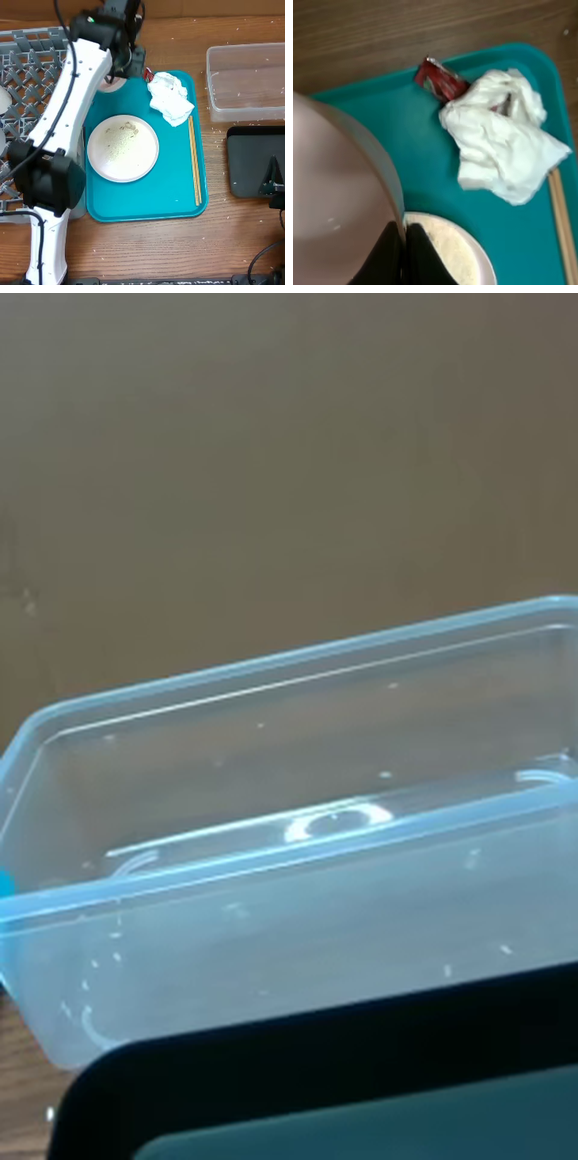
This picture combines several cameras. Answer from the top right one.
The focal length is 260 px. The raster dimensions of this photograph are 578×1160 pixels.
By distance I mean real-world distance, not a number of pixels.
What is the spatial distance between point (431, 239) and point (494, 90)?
0.162 meters

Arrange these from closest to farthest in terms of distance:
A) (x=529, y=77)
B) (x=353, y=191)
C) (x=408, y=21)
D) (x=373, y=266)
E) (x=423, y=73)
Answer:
1. (x=373, y=266)
2. (x=353, y=191)
3. (x=423, y=73)
4. (x=408, y=21)
5. (x=529, y=77)

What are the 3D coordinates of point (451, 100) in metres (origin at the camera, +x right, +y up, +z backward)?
(0.013, 0.039, -0.240)

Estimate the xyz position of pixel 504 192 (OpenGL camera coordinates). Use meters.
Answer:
(0.069, -0.051, -0.273)

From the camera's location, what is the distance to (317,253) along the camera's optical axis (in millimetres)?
125

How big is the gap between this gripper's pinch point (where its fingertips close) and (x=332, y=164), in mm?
54

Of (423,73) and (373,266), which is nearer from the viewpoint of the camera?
(373,266)

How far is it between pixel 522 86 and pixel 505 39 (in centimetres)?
7.0

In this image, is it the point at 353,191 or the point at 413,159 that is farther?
the point at 413,159

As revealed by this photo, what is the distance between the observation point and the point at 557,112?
0.276 meters

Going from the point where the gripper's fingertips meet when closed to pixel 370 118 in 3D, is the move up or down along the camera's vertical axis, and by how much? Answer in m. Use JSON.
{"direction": "up", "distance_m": 0.059}

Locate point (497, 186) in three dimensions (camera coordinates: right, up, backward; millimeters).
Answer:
(60, -43, -260)

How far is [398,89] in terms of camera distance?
26.0cm

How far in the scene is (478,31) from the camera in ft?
0.891

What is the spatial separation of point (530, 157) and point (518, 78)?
7.3 cm

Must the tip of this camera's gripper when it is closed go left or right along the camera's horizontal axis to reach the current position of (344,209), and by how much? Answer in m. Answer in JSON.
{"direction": "left", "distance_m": 0.034}

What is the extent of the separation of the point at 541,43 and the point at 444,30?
0.103 m

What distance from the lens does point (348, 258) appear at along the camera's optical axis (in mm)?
125

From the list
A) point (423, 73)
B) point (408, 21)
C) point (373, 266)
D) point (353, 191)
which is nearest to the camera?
point (373, 266)

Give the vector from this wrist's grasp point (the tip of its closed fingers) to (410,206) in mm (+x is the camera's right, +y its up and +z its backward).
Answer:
(-14, -33, -177)

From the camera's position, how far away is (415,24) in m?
0.260

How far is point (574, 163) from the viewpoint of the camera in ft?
0.929

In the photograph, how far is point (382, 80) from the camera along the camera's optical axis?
0.246 metres

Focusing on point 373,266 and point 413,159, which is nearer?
point 373,266

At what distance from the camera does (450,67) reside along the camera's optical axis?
0.845 ft

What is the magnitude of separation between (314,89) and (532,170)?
230 millimetres
